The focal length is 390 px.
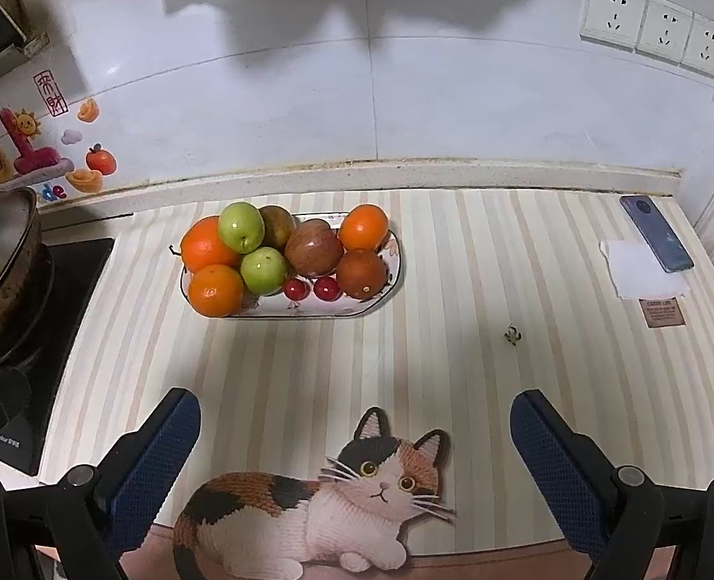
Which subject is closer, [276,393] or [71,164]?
[276,393]

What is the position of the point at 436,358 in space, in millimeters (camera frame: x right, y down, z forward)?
(87, 75, 420)

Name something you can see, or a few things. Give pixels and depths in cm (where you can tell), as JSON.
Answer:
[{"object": "oval glass fruit dish", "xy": [388, 288]}, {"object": "cream striped countertop", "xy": [419, 358], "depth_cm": 42.2}, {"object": "white tiled wall", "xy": [419, 93], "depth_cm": 45.9}]

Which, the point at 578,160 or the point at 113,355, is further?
the point at 578,160

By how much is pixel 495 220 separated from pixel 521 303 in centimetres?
14.1

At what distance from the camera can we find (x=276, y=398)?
407 mm

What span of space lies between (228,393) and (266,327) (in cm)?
9.3

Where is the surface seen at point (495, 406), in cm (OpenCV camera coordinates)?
(14.6, 12.3, 38.2)

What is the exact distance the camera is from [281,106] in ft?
1.57

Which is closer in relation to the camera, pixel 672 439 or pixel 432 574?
pixel 432 574

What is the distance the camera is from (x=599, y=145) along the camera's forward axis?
0.50m

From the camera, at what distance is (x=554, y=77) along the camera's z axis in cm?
41.7

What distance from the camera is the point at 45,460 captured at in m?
0.36

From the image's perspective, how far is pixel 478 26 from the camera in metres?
0.37

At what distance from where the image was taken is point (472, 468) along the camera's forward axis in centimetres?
34.7

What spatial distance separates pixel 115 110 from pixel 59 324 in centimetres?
33.9

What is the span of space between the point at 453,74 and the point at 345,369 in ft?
1.26

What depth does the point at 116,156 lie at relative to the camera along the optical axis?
0.53 metres
